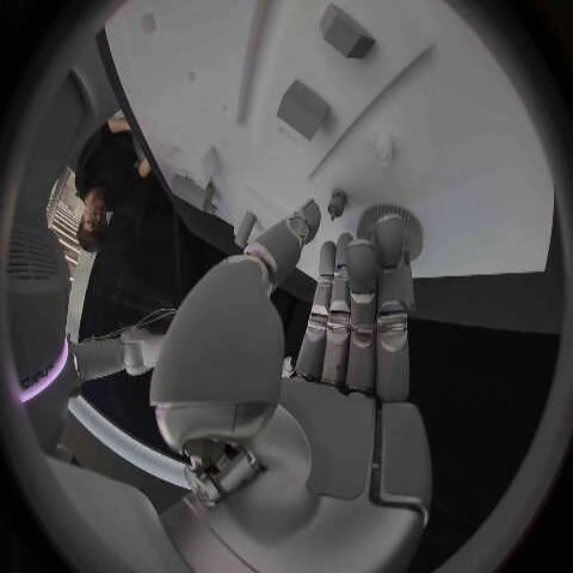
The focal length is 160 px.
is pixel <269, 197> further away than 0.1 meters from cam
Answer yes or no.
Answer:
yes
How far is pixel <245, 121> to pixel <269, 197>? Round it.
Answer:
0.08 meters
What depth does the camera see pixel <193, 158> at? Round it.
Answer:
0.14 meters
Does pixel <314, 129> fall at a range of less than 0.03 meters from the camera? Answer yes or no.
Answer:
no
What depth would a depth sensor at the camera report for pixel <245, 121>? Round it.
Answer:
0.10 meters
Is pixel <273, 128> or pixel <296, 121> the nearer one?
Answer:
pixel <296, 121>
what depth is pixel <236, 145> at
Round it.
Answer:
0.12 meters
